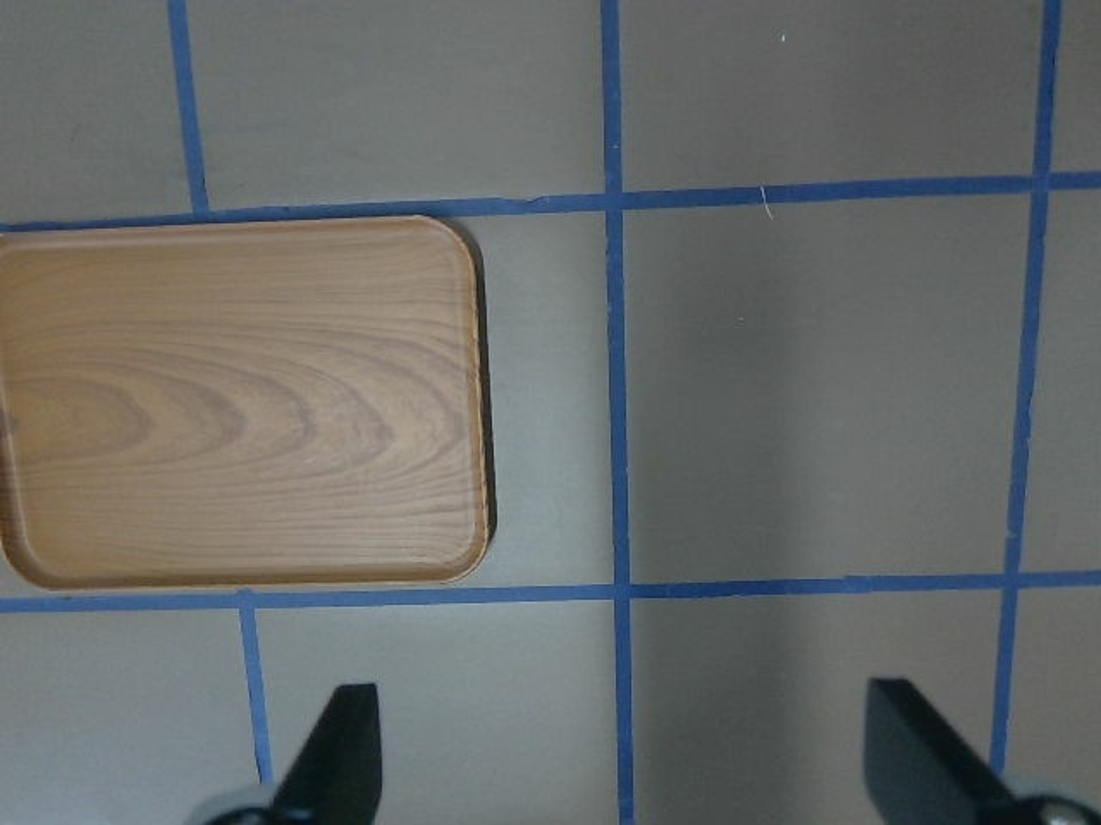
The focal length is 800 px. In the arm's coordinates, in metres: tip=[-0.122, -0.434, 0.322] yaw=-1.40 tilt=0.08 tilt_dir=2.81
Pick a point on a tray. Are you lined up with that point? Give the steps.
Tray: pixel (243, 404)
Where the gripper would land: (596, 413)
Error right in the picture ≈ -0.217 m
Error up in the picture ≈ 0.007 m
Picture right, in the arm's axes = (cos(yaw), sin(yaw)) = (cos(-1.40), sin(-1.40)) = (0.170, -0.985)
Picture up, in the arm's axes = (-sin(yaw), cos(yaw)) = (0.985, 0.170)
Move = error right · picture right + error up · picture up = -0.217 · (0.170, -0.985) + 0.007 · (0.985, 0.170) = (-0.030, 0.215) m
New position = tip + move = (-0.122, -0.434) + (-0.030, 0.215) = (-0.152, -0.219) m
Distance to move = √((-0.030)² + 0.215²) = 0.217 m
Lined up (within 0.02 m)? 0.217 ≥ 0.02, so no
